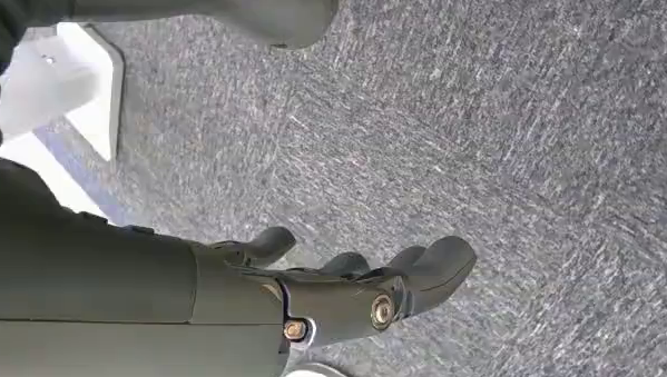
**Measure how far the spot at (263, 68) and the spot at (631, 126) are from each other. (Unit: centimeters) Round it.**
58

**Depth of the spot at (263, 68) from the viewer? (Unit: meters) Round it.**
0.85

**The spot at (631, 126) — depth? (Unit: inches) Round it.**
21

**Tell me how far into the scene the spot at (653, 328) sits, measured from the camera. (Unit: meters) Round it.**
0.58

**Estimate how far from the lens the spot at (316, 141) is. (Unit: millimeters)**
831

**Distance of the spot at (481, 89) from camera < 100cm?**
yes

